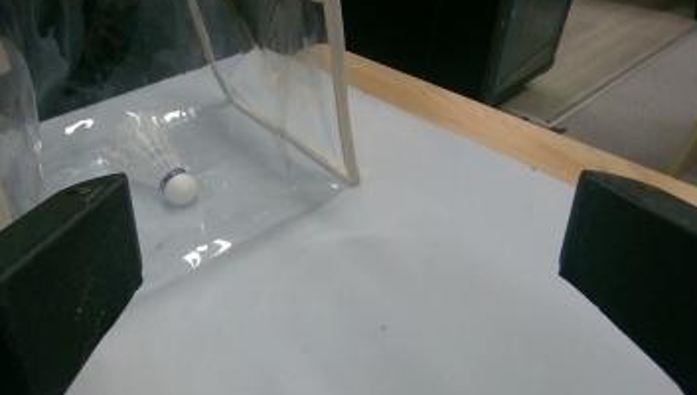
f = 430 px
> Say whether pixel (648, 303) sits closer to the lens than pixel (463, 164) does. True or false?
true
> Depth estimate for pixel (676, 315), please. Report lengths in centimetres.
approx. 7.2 centimetres
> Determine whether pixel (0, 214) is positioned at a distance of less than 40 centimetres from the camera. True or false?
true
